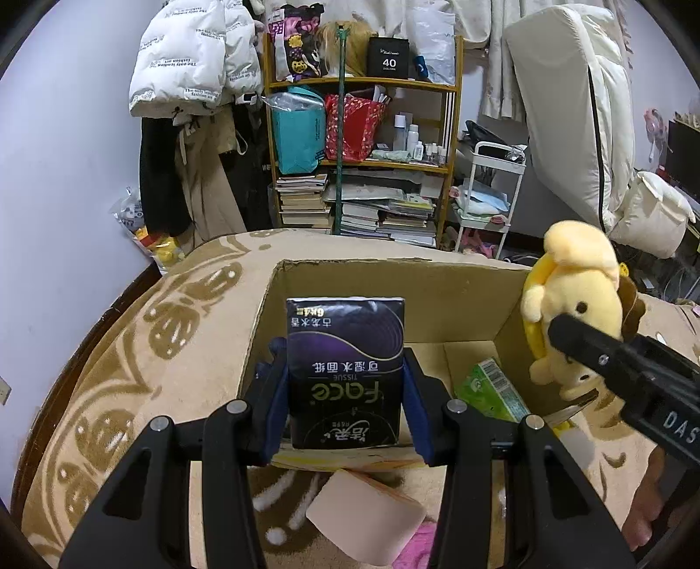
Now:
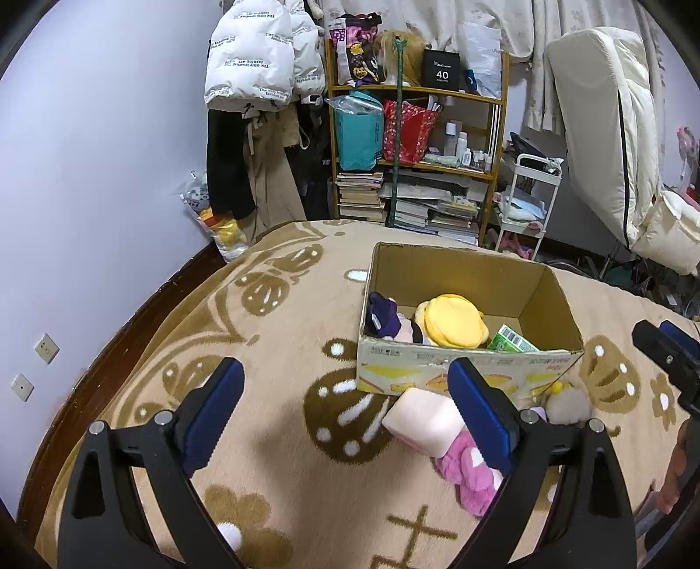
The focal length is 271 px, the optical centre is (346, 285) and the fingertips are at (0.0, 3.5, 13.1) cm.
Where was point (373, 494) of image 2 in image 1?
out of view
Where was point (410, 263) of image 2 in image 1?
[331, 285]
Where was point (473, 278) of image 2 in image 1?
[428, 296]
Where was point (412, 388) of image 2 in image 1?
[344, 471]
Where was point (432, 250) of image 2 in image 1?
[362, 264]
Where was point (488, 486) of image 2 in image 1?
out of view
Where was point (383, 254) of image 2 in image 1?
[289, 277]
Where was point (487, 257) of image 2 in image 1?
[445, 268]
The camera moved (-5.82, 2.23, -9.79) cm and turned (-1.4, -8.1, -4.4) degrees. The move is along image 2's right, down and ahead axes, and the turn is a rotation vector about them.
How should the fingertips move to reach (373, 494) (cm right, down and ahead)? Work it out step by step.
Match in image 1: out of view, so can't triangulate
Depth by eye ≈ 21.0 cm
Right of the camera ≈ 2.7 cm
Down from the camera ≈ 21.0 cm
Offset = (right, down, depth) - fingertips = (2.7, 21.0, 21.0) - (0.0, 3.5, 13.1) = (2.7, 17.5, 7.9) cm
Between the fingers? no
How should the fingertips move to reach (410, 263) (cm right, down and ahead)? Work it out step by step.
Match in image 1: (331, 285)
Lens distortion: small
Without the rotation = (331, 285) rotated by (1.4, 8.1, 4.4) degrees = (370, 279)
Parallax in x = 370 - 410 = -40 px
Pixels from centre = 370 - 346 = 24 px
Depth = (focal length × move right - pixels from centre × move ahead) / parallax = (271 × (-5.82) - 24 × (-9.79)) / (-40) = (-1577.22 - (-234.96)) / (-40) = -1342.26 / (-40) = 33.6 cm
Right of the camera ≈ 8.1 cm
Down from the camera ≈ -2.8 cm
Offset = (right, down, depth) - fingertips = (8.1, -2.8, 33.6) - (0.0, 3.5, 13.1) = (8.1, -6.3, 20.5) cm
Between the fingers? no
